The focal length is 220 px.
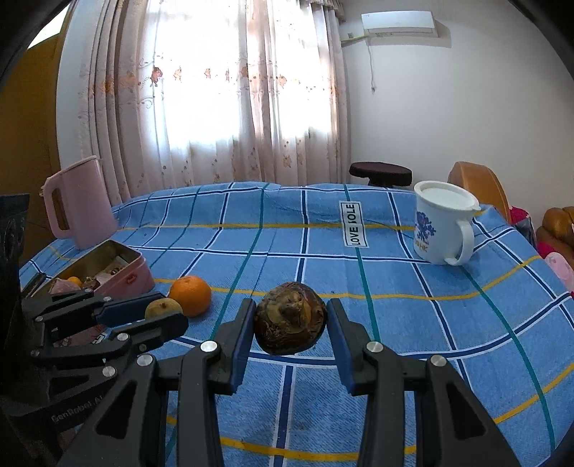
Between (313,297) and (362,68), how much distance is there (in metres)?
2.70

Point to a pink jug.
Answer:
(81,205)

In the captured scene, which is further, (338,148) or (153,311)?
(338,148)

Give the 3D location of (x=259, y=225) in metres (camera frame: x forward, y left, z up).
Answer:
(0.377, 0.052, 0.038)

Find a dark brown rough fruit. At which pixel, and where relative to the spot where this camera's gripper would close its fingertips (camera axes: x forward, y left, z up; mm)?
(291, 323), offset (-26, 0, -1)

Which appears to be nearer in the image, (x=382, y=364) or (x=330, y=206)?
(x=382, y=364)

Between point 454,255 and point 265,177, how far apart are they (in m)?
1.47

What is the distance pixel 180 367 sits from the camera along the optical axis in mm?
68

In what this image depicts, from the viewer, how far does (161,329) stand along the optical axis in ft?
0.36

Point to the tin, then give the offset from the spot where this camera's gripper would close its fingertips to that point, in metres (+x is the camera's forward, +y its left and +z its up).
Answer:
(122, 277), offset (0.079, 0.202, 0.001)

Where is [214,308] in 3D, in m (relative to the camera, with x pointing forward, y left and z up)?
(0.221, 0.080, -0.065)

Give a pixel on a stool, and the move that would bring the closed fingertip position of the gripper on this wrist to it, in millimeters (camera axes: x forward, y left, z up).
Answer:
[380,172], offset (1595, -795, 682)

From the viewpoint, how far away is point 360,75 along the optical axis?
5.906ft

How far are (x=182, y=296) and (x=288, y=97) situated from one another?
1.79m

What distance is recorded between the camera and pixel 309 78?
61.42 inches

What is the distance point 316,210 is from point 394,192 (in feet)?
0.49

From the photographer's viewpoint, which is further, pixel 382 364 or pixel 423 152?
pixel 423 152

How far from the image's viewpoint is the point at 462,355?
0.449ft

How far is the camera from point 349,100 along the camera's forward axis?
200.5 centimetres

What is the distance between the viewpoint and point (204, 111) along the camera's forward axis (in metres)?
1.06

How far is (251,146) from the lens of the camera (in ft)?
4.37
